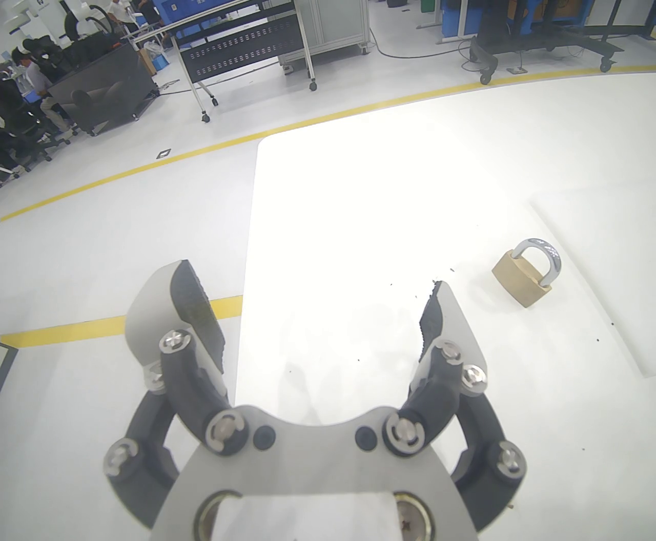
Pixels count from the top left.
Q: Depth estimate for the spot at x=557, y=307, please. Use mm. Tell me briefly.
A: The spot at x=557, y=307 lies at roughly 207 mm from the camera.
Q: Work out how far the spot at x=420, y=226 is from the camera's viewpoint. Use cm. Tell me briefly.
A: The estimated depth of the spot at x=420, y=226 from the camera is 28.1 cm.
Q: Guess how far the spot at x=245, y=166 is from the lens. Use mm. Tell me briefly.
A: Measured from the camera, the spot at x=245, y=166 is 1717 mm away.
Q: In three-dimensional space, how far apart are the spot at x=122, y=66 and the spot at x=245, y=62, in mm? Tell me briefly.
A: The spot at x=122, y=66 and the spot at x=245, y=62 sit about 2102 mm from each other.
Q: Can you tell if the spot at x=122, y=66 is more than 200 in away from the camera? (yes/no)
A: no
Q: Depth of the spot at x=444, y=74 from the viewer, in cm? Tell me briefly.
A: The spot at x=444, y=74 has a depth from the camera of 187.3 cm.
